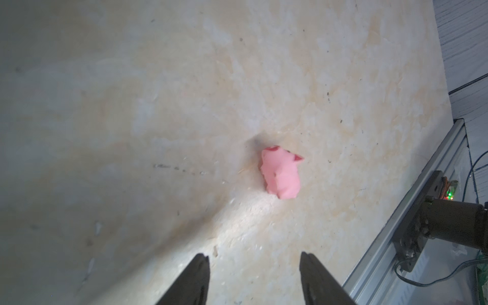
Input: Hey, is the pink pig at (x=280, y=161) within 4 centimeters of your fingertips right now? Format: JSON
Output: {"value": false}
